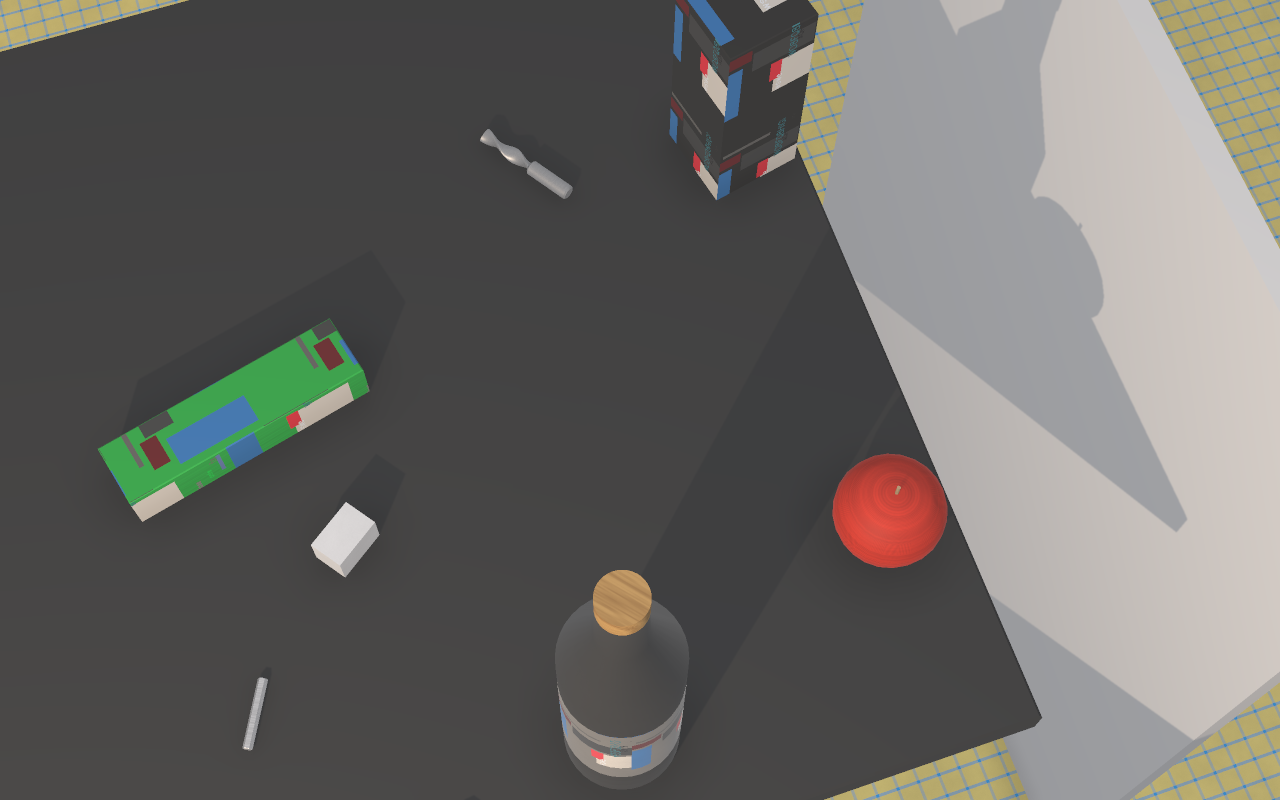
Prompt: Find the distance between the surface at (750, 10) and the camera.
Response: About 124cm.

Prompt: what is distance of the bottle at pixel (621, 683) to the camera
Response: About 104cm.

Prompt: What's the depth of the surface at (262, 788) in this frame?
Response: About 123cm.

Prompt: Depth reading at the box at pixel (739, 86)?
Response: About 127cm.

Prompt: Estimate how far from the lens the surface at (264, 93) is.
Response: About 143cm.

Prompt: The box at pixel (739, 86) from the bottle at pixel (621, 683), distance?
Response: About 44cm.

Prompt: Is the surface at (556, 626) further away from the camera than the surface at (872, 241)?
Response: No.

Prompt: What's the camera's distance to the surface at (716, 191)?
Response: About 139cm.

